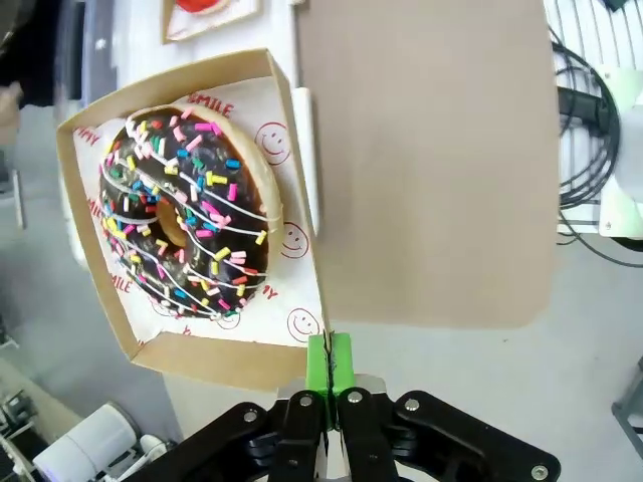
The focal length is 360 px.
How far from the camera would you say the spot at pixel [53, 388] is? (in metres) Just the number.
2.975
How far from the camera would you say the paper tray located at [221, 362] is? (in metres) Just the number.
0.195
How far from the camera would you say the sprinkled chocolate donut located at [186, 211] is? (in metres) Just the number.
0.145
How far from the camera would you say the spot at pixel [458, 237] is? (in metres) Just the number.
0.356
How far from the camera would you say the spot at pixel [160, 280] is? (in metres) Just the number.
0.165
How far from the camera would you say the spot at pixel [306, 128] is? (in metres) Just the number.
0.358
